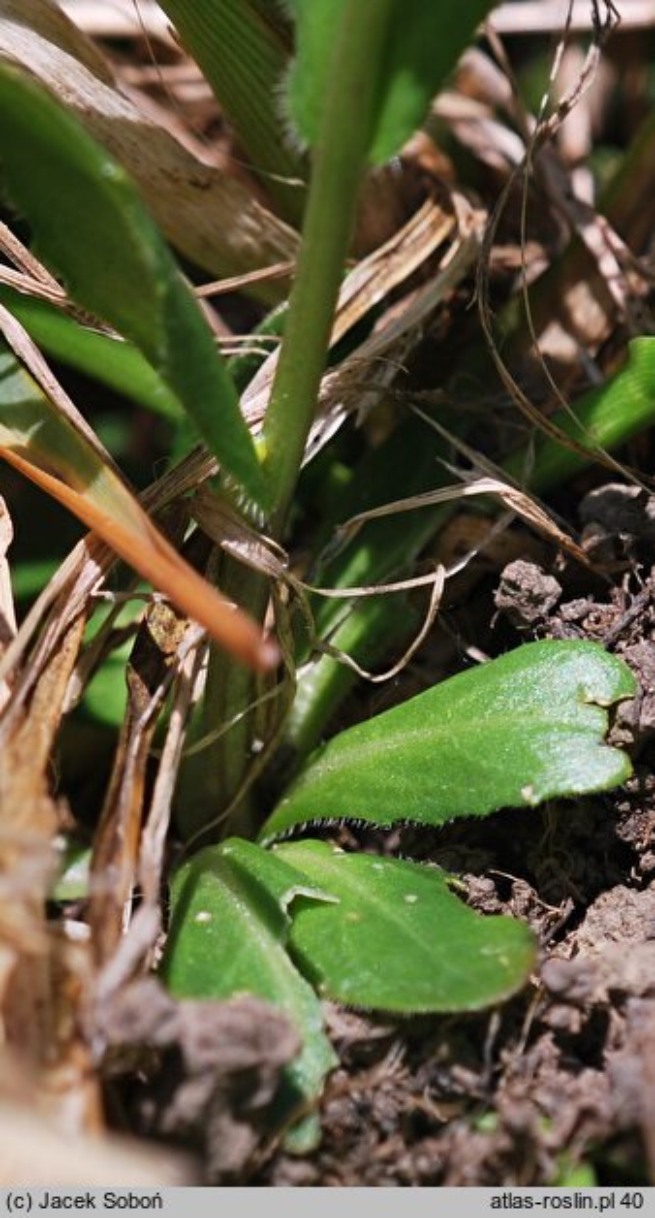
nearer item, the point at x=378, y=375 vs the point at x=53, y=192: point at x=53, y=192
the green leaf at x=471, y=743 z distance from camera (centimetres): 14
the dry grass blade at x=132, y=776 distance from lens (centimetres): 13
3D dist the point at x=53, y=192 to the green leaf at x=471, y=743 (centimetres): 5
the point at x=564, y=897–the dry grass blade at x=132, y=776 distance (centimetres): 3
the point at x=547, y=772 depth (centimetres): 14
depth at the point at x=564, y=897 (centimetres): 14
